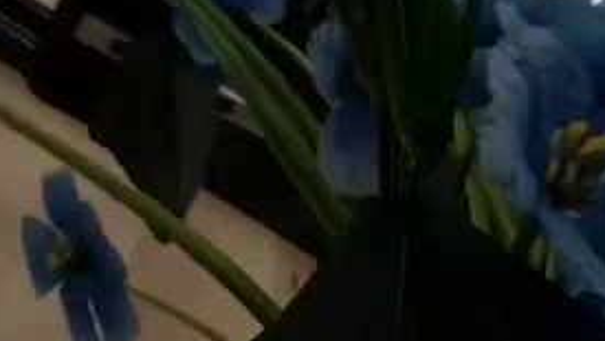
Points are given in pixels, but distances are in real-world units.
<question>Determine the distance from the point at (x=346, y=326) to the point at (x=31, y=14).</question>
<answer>48.5cm.</answer>
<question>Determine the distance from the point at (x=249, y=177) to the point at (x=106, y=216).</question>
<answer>12.3cm.</answer>
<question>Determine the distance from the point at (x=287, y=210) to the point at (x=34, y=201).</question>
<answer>18.9cm.</answer>
